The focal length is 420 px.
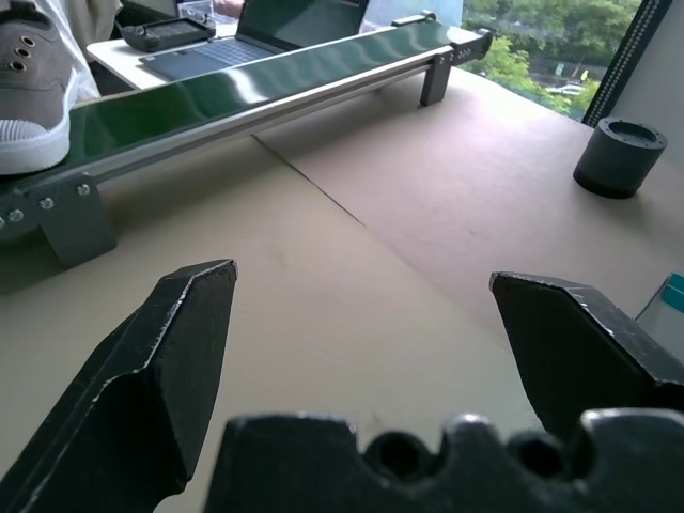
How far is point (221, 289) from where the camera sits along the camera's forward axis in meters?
0.092

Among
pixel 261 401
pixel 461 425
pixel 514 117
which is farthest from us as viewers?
pixel 514 117

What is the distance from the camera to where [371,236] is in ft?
1.046

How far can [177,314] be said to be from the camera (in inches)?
2.63

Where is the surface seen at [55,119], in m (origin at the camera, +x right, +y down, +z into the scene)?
(-0.165, -0.079, 0.244)

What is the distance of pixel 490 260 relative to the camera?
11.95 inches

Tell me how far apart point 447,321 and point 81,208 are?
23.6 cm

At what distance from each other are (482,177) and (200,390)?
0.364 meters

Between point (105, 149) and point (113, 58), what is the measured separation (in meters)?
0.538

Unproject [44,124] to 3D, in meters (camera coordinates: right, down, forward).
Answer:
(-0.166, -0.074, 0.237)

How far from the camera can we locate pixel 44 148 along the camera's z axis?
0.766ft

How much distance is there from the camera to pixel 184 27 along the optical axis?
77.4cm

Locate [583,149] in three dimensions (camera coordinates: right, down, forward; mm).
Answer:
(255, -112, 441)

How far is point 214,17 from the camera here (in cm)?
92.1

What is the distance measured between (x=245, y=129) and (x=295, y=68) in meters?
0.101

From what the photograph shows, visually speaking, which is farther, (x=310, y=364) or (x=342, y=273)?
(x=342, y=273)

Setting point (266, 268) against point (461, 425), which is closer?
point (461, 425)

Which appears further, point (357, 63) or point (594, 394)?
point (357, 63)

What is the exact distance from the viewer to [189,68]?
672 mm

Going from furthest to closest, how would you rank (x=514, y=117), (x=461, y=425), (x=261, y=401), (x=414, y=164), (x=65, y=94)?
(x=514, y=117) > (x=414, y=164) > (x=65, y=94) > (x=261, y=401) > (x=461, y=425)

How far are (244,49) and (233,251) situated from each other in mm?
603

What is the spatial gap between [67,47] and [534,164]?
0.411 meters

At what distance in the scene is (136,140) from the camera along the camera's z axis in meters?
0.277
